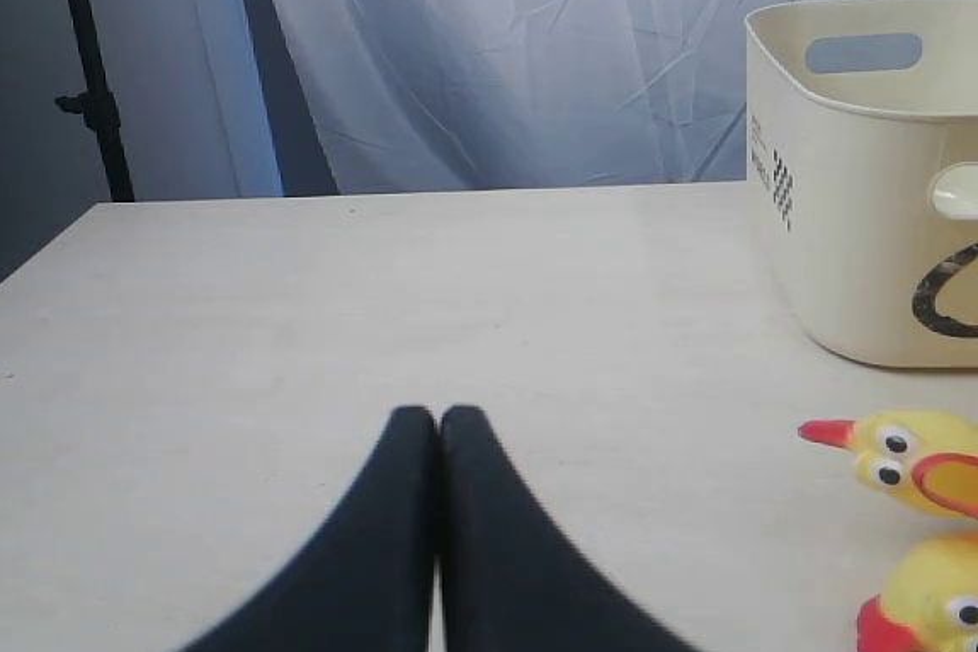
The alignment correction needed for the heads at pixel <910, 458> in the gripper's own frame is 6.3 in right and 3.8 in down.
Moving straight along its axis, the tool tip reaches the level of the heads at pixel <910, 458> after 5.5 in.
